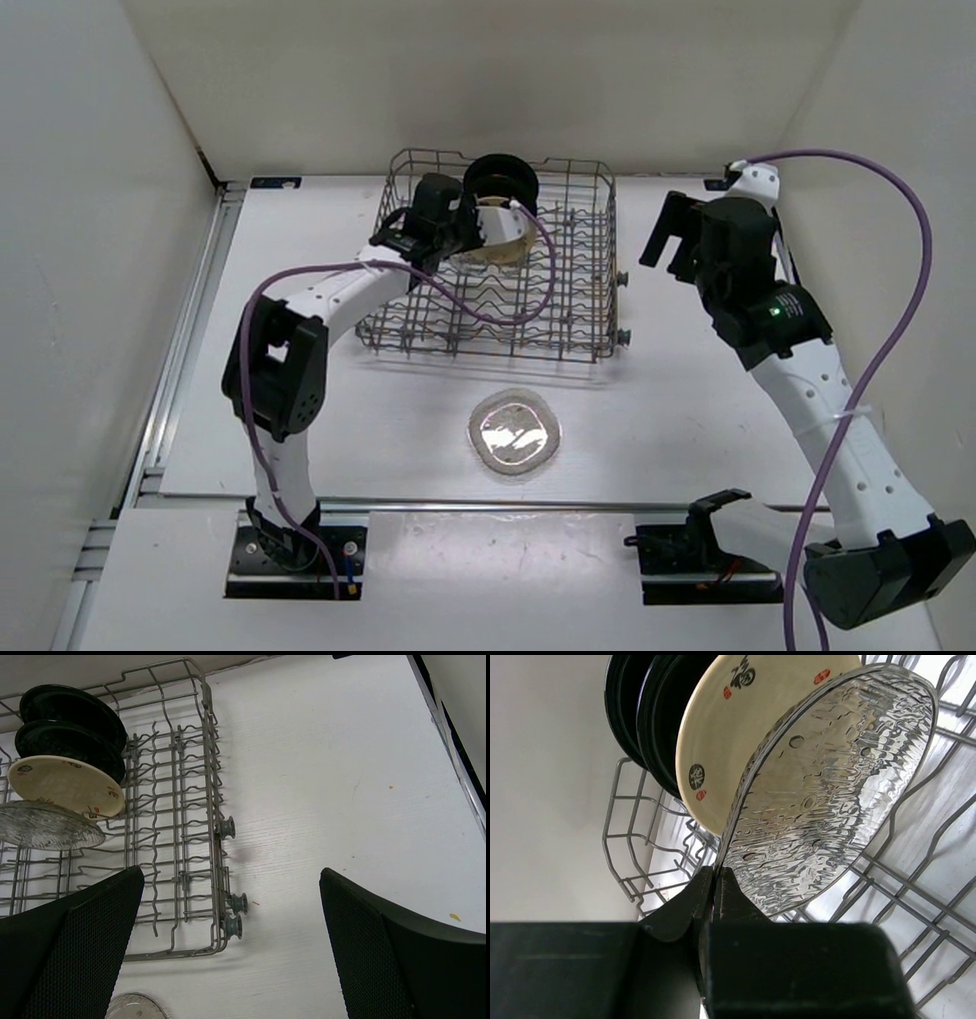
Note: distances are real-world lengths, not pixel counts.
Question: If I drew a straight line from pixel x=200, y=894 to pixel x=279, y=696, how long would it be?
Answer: approx. 0.358 meters

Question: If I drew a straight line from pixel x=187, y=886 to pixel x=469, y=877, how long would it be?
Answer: approx. 0.389 meters

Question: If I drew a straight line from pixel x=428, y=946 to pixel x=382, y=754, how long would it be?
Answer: approx. 0.456 meters

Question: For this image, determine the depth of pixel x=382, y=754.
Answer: approx. 0.455 meters

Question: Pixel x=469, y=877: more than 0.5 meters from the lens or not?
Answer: no

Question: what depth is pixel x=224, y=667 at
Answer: approx. 0.539 meters

